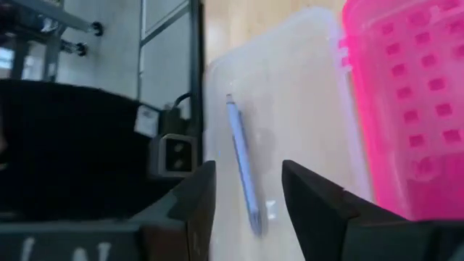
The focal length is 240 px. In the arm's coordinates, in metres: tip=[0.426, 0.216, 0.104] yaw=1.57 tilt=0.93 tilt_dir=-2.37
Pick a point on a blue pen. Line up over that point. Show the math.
Blue pen: at (243, 167)
Going straight down, the gripper lands at: (335, 179)
Error right in the image ~ -0.085 m
Error up in the image ~ 0.014 m
Image right, in the arm's axes = (cos(yaw), sin(yaw)) = (cos(1.57), sin(1.57)) = (0.001, 1.000)
Image up, in the arm's axes = (-sin(yaw), cos(yaw)) = (-1.000, 0.001)
Move = error right * image right + error up * image up = -0.085 * (0.001, 1.000) + 0.014 * (-1.000, 0.001) = (-0.014, -0.085) m
New position = tip + move = (0.426, 0.216) + (-0.014, -0.085) = (0.412, 0.131) m
Distance to move = sqrt((-0.014)**2 + (-0.085)**2) = 0.086 m
Lined up already (within 0.02 m)? 0.086 >= 0.02, so no
